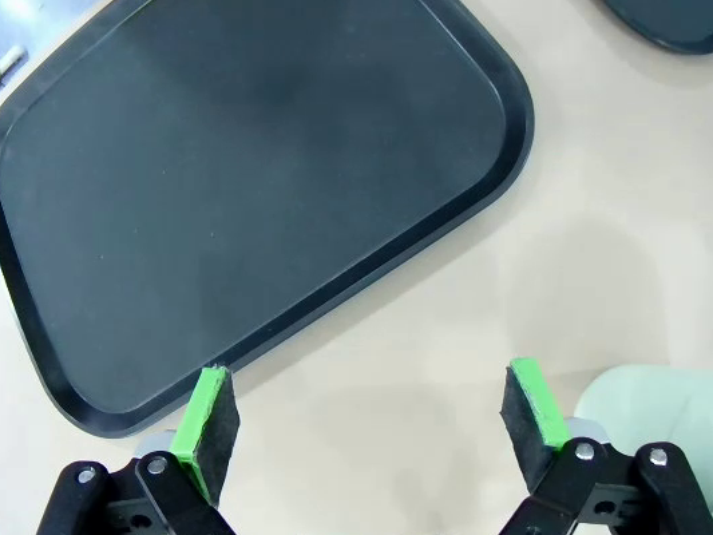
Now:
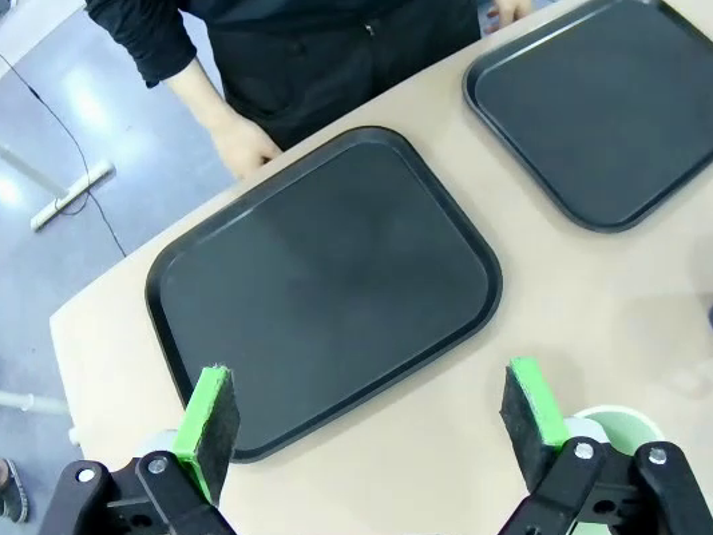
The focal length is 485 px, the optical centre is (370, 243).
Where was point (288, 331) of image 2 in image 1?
[165, 212]
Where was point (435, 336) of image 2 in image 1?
[417, 209]
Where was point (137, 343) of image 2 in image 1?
out of view
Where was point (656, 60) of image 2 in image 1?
out of view
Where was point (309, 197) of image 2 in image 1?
out of view
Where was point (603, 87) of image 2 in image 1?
out of view
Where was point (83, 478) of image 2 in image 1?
on the gripper
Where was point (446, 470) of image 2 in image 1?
[443, 442]
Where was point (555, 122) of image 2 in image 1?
out of view
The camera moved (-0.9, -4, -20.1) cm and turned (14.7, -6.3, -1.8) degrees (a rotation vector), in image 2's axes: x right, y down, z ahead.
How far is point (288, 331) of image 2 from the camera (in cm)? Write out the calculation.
In image 1: (165, 212)
Lens distortion: too large to triangulate
Depth: about 48.2 cm
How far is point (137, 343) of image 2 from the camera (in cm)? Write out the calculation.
In image 1: out of view, so can't triangulate
Depth: about 51.8 cm
